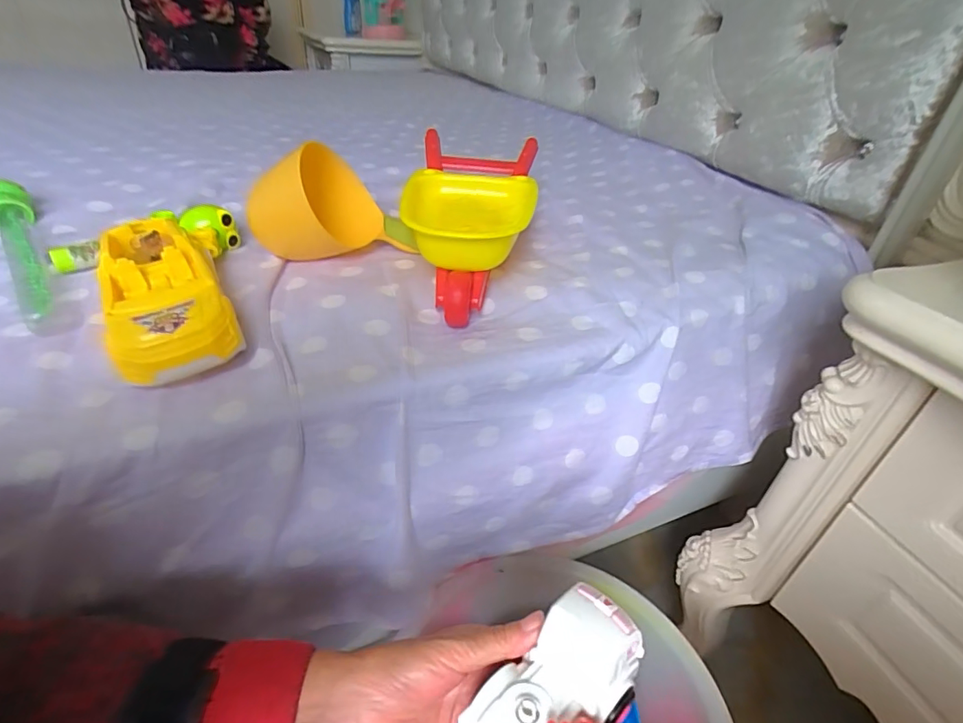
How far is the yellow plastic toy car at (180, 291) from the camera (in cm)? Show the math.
Edge pixels: (163, 216), (163, 385)
True size ≈ 14.3 cm
Apparent size = 385 - 216 = 169 px
Focal length ≈ 490 px
Distance from the camera = focal length × true size / apparent size = 490 × 14.3 / 169 = 41.5 cm
